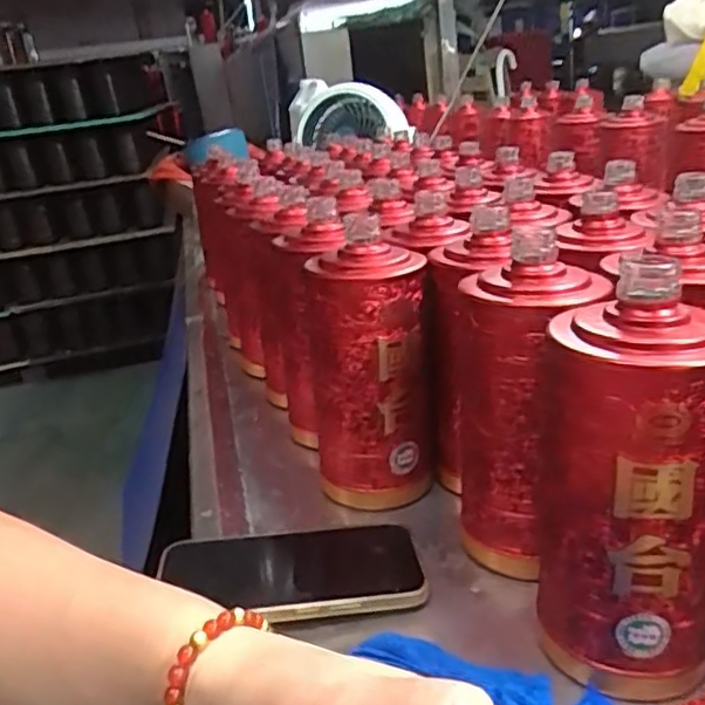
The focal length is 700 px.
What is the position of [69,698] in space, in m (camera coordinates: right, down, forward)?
(-0.101, 0.123, 0.248)

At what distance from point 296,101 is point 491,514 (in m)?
1.434

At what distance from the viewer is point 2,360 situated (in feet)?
8.207

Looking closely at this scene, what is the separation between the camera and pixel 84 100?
2365 mm

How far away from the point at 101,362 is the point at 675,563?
8.555ft

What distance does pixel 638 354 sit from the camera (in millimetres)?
284

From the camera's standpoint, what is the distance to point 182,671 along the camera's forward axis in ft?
0.718

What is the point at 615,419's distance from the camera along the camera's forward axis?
0.954 ft

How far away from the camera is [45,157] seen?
2369 mm

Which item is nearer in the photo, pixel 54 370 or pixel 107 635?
pixel 107 635

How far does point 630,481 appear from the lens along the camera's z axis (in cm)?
29.7

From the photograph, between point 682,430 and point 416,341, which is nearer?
point 682,430

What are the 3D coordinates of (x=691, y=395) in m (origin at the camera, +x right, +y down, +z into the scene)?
(0.137, 0.017, 0.281)

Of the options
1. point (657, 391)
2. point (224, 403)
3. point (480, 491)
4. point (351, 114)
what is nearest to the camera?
point (657, 391)

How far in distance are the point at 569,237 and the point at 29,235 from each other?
2.399 m

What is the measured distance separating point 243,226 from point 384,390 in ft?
0.953

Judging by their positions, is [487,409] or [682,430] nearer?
[682,430]

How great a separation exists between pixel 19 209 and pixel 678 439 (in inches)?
102.56

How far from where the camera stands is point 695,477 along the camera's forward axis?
0.962 feet

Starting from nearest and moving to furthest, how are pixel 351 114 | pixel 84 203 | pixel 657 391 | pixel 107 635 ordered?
pixel 107 635 < pixel 657 391 < pixel 351 114 < pixel 84 203

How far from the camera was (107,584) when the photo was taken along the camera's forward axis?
0.268 meters

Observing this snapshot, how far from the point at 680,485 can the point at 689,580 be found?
0.167 feet

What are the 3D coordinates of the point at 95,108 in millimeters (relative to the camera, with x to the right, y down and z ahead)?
(-882, -837, 2388)
